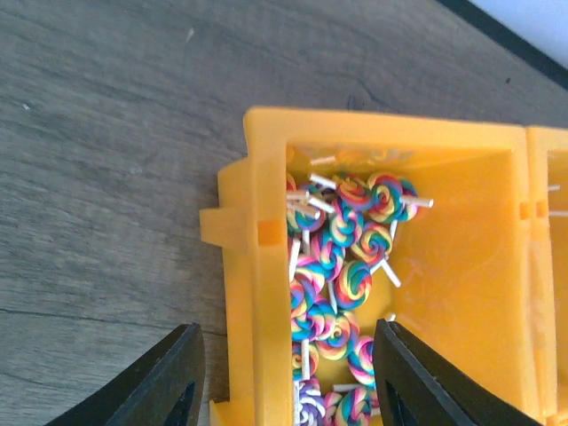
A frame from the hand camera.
Tell me the gap between the fingertips and the orange bin at 472,262. Reply in plain English.
Answer: Distance from the fingertips to the orange bin at 472,262: 108mm.
